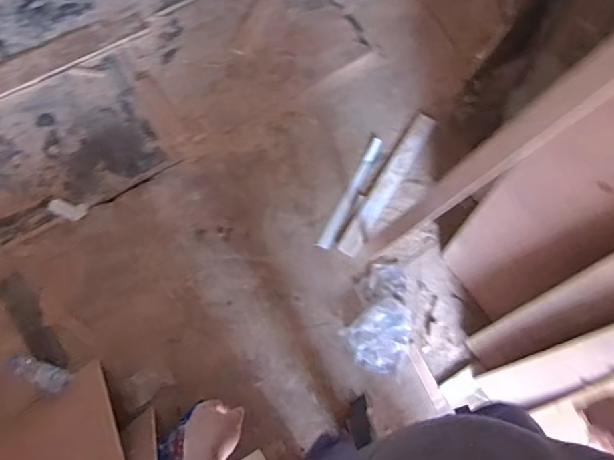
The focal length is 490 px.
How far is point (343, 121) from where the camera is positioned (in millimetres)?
1818

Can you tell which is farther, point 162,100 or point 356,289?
point 162,100

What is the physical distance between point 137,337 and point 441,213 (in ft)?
3.52

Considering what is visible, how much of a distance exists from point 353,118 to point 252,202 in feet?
1.61

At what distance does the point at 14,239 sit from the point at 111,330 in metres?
0.49

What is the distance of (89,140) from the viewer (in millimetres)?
1832

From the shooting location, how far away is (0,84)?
195.2 centimetres

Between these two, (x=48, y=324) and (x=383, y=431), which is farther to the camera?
(x=48, y=324)

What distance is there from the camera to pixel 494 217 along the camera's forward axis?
1315 millimetres

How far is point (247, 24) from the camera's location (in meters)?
2.01

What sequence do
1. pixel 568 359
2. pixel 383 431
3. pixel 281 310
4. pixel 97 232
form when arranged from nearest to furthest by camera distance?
pixel 568 359 < pixel 383 431 < pixel 281 310 < pixel 97 232

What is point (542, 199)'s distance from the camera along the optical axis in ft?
3.59

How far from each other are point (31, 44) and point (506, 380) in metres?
2.14

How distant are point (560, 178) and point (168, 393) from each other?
123.2cm

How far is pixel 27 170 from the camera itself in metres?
1.81

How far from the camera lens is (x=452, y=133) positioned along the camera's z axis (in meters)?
1.75

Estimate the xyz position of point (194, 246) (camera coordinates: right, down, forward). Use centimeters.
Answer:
(-38.4, 5.8, 171.3)

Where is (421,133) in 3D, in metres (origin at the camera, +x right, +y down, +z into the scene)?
(0.420, -0.350, 1.770)

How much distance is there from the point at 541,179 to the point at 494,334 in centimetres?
47.9

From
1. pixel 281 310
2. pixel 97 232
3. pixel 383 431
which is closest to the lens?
pixel 383 431

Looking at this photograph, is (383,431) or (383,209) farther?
(383,209)

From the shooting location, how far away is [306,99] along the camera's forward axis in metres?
1.86

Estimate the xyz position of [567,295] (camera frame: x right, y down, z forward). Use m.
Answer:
(0.593, 0.149, 1.089)
